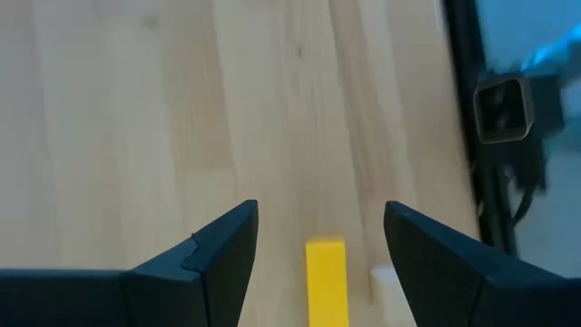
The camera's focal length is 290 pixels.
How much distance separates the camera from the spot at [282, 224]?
Around 24.9 centimetres
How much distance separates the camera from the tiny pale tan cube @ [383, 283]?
Around 25.0 centimetres
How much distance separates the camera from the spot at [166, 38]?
Around 25.0 centimetres
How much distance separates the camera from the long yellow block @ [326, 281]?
Around 24.0 centimetres
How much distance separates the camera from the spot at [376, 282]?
Around 25.0 centimetres
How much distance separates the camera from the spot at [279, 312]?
Around 24.4 centimetres
